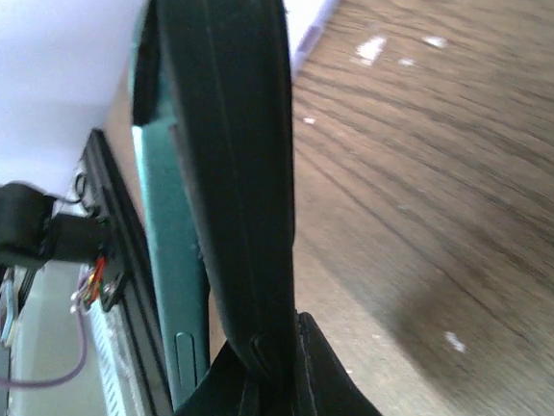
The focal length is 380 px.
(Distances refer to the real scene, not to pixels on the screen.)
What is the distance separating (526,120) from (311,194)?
0.121 metres

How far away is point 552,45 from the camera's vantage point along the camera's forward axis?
15.5cm

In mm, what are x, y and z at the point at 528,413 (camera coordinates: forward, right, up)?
(138, 91, -75)

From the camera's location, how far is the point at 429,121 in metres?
0.189

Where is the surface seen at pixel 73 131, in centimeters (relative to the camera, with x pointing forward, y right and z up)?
(68.8, -38.0, 14.3)

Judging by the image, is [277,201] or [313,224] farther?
[313,224]

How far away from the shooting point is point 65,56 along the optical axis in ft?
2.030

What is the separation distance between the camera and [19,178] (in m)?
0.687

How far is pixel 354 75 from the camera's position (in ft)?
0.765

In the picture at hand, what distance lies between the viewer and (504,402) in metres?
0.144

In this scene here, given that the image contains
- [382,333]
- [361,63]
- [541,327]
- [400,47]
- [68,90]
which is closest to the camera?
[541,327]

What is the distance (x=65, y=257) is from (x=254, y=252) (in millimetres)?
483

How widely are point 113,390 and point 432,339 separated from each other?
0.361m

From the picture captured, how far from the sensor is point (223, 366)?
66mm

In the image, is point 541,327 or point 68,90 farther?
point 68,90

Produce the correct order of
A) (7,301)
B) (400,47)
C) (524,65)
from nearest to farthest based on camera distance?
1. (524,65)
2. (400,47)
3. (7,301)

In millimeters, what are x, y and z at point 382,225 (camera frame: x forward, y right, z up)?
(198, 55, -9)

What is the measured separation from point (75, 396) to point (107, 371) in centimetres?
11.1

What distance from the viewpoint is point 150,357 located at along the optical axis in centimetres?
35.4

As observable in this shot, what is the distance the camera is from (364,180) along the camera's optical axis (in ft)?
0.698

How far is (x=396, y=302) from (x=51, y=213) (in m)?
0.425

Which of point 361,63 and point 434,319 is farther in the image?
point 361,63

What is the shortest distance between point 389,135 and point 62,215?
1.351 ft
